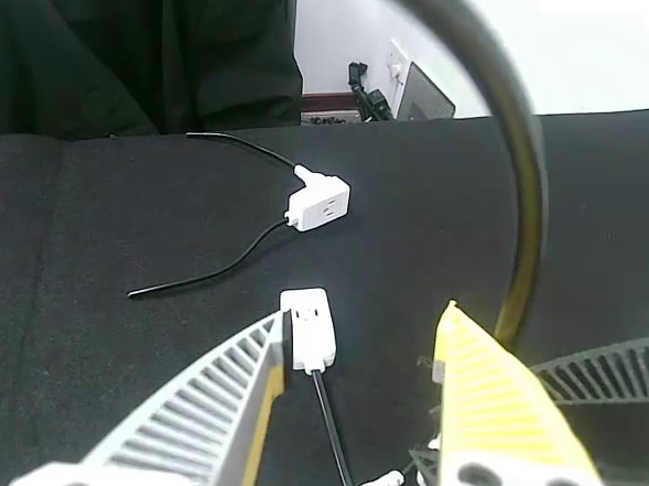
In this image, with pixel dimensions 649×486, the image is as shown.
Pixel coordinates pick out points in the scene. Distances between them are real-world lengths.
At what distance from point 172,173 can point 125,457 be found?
13.01 inches

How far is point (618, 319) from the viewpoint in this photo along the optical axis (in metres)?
0.34

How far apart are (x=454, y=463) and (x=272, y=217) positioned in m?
0.30

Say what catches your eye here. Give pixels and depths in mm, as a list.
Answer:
- white outlet socket (307,328): 297 mm

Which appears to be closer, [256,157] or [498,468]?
[498,468]

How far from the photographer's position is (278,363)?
111 millimetres

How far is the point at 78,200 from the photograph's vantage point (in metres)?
0.36

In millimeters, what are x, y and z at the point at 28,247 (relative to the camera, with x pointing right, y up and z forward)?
(-194, -3, 326)

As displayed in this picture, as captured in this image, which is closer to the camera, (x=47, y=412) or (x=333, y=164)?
(x=47, y=412)

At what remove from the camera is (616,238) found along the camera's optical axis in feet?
1.27

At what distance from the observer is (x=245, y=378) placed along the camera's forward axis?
0.318ft

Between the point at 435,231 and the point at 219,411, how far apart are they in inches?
11.98

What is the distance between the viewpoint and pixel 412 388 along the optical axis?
0.954ft

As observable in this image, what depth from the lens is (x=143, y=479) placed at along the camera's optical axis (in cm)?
7.1

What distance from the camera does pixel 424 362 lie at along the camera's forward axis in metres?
0.30

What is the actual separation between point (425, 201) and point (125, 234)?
0.22m

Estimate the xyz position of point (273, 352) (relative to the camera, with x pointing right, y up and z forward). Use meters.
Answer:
(-0.011, -0.024, 0.109)

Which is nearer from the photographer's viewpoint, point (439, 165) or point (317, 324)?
point (317, 324)
